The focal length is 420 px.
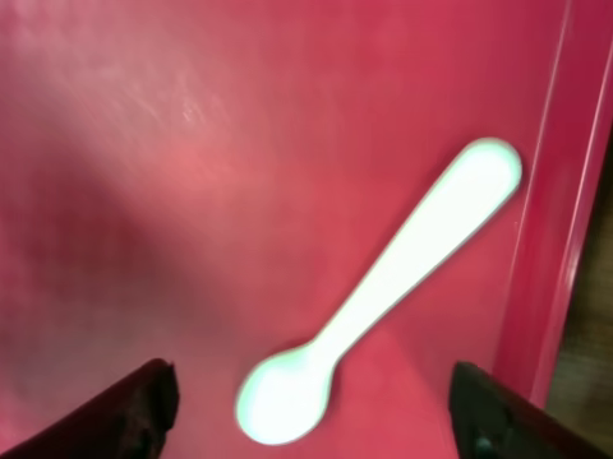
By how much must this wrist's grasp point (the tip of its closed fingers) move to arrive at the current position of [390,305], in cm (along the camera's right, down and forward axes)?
(3.2, -0.5, 6.5)

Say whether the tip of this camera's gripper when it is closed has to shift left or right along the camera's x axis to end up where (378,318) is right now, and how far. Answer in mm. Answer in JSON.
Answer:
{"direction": "right", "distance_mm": 28}

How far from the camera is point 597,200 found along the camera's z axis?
0.467 feet

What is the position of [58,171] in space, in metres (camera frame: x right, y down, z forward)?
(-0.118, -0.028, 0.196)

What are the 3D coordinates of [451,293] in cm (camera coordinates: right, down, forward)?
(5.5, 2.5, 15.7)

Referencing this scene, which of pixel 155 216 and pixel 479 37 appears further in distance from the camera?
pixel 155 216

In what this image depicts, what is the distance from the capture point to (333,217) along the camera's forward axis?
0.165 metres

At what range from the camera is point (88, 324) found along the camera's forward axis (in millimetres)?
203

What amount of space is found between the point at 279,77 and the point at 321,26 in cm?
2.5

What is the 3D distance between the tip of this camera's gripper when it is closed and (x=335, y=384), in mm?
86

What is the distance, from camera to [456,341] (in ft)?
0.521

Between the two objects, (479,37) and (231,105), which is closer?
(479,37)

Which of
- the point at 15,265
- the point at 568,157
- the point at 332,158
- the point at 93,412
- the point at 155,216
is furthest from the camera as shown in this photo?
the point at 15,265

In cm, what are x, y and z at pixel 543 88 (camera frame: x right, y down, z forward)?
(8.1, -4.8, 14.0)

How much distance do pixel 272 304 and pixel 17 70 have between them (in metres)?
0.164

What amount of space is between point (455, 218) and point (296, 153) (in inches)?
2.57

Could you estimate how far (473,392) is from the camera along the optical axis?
81 millimetres

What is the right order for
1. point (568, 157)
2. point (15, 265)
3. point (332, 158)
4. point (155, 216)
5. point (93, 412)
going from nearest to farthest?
point (93, 412) → point (568, 157) → point (332, 158) → point (155, 216) → point (15, 265)

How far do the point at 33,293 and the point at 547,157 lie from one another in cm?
23.9

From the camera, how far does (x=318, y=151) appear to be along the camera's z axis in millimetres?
163

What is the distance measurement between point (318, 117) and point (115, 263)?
0.116m

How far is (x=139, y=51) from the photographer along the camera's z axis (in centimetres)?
17.7

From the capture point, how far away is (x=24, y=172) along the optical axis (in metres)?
0.201

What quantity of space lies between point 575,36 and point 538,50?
11mm

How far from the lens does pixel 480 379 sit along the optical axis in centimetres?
8.0

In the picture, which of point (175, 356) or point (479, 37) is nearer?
point (479, 37)

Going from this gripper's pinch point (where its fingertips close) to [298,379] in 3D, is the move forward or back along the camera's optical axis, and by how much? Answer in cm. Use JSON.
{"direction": "forward", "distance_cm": 7.7}
